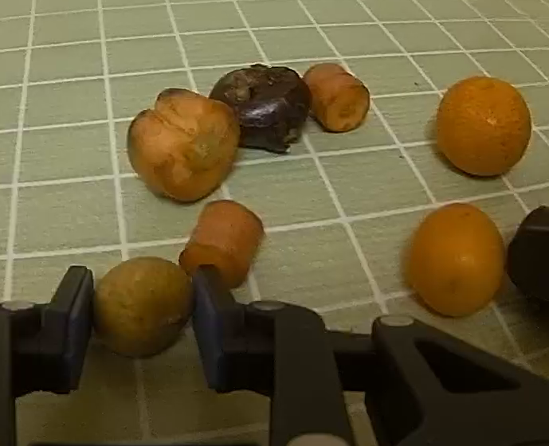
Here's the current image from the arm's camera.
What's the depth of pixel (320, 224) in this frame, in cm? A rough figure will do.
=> That's 20 centimetres.
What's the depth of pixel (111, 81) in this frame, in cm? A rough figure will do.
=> That's 25 centimetres.
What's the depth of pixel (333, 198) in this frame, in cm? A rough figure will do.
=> That's 21 centimetres.
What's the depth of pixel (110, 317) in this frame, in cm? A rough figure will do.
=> That's 14 centimetres.
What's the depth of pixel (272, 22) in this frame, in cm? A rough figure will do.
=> That's 30 centimetres.
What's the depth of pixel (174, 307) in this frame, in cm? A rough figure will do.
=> That's 14 centimetres.
